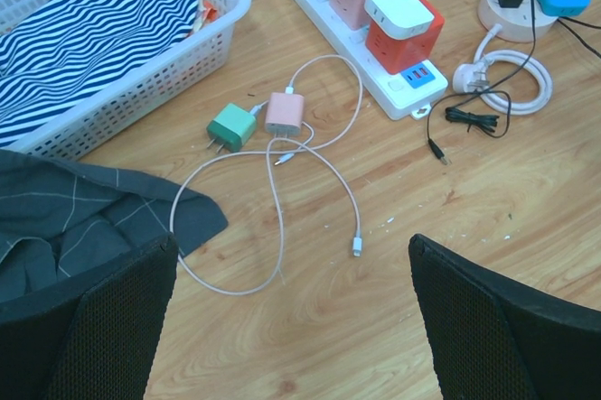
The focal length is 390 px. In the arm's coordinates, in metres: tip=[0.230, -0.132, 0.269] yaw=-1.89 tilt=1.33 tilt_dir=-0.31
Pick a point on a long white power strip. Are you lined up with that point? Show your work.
Long white power strip: at (404, 99)
Going straight down, the gripper lands at: (296, 322)
Error right in the picture: about 0.122 m
Error up in the picture: about 0.247 m
Picture right, in the arm's axes = (cos(yaw), sin(yaw)) = (cos(-1.89), sin(-1.89)) = (-0.314, -0.949)
Picture up, in the arm's axes = (-sin(yaw), cos(yaw)) = (0.949, -0.314)
Move = error right * picture right + error up * picture up = 0.122 * (-0.314, -0.949) + 0.247 * (0.949, -0.314) = (0.196, -0.193) m
Target = tip + move = (0.230, -0.132) + (0.196, -0.193) = (0.426, -0.325) m
Distance to move = sqrt(0.196^2 + (-0.193)^2) = 0.275 m
Lined up (within 0.02 m)? 0.275 >= 0.02, so no
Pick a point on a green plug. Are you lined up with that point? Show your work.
Green plug: at (230, 128)
Going straight down, the gripper lands at: (296, 322)
Error right in the picture: about -0.078 m
Error up in the picture: about 0.204 m
Picture right, in the arm's axes = (cos(yaw), sin(yaw)) = (cos(-1.89), sin(-1.89)) = (-0.314, -0.949)
Picture up, in the arm's axes = (-sin(yaw), cos(yaw)) = (0.949, -0.314)
Move = error right * picture right + error up * picture up = -0.078 * (-0.314, -0.949) + 0.204 * (0.949, -0.314) = (0.218, 0.010) m
Target = tip + move = (0.230, -0.132) + (0.218, 0.010) = (0.448, -0.122) m
Distance to move = sqrt(0.218^2 + 0.010^2) = 0.218 m
Lined up (within 0.02 m)? 0.218 >= 0.02, so no
